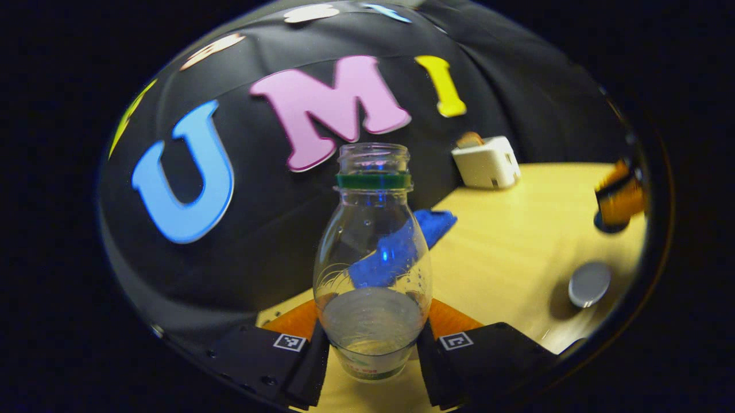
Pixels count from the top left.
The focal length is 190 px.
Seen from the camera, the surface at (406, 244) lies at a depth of 8.3 cm.
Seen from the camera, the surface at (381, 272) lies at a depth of 7.8 cm.
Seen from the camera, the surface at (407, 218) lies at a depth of 8.9 cm.
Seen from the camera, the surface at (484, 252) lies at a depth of 30.6 cm.
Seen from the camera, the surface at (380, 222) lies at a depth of 8.3 cm.
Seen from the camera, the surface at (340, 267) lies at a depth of 8.2 cm.
